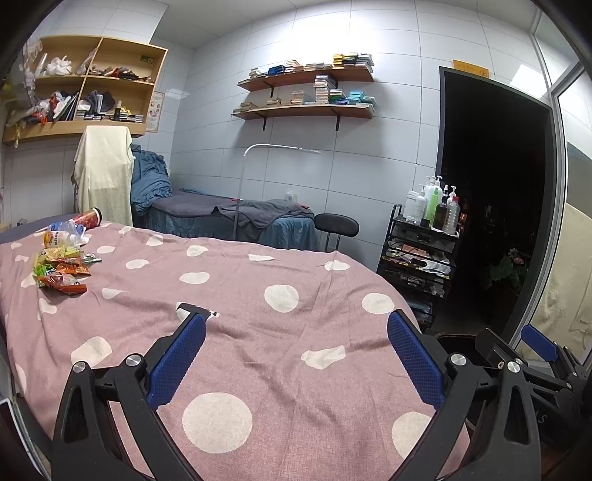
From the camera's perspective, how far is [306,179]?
1708mm

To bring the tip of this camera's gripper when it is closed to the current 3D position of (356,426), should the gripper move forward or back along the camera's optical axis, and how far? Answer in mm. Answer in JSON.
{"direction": "forward", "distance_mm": 23}

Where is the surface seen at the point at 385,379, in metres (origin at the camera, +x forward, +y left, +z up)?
(0.220, -0.104, -0.154)

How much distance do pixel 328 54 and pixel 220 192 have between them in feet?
5.569

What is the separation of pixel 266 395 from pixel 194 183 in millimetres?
2676

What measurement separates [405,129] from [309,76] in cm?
83.9

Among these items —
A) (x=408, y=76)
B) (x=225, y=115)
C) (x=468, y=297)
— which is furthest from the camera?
(x=468, y=297)

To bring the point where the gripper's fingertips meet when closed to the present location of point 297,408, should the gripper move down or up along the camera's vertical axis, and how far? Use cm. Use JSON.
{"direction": "down", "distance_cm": 11.6}

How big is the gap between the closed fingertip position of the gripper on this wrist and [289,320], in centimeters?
29.3

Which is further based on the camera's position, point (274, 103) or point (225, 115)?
point (225, 115)

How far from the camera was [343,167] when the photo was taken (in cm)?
154.3

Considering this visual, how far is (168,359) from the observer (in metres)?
0.071

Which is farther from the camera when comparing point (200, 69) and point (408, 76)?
point (200, 69)

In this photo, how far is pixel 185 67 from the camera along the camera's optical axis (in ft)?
7.281

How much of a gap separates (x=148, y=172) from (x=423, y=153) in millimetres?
2546

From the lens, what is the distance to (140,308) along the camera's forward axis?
30.0cm

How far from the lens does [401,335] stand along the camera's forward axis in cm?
9.5

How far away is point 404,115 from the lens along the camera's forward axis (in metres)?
1.239

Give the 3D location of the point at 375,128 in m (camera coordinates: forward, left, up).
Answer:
(1.365, -0.551, 0.841)

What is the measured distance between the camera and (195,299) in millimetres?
379

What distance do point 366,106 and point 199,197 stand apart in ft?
5.135

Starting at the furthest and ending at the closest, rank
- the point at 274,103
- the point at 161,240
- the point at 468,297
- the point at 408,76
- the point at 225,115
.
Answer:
1. the point at 468,297
2. the point at 225,115
3. the point at 274,103
4. the point at 408,76
5. the point at 161,240

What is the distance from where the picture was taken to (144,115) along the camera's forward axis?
1429 millimetres

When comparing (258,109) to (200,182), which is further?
(200,182)

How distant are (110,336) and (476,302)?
3184mm

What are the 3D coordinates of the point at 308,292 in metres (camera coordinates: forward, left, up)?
(0.465, -0.024, -0.091)

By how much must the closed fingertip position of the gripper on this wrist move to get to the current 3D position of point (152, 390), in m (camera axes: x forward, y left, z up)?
(-0.075, 0.050, -0.015)
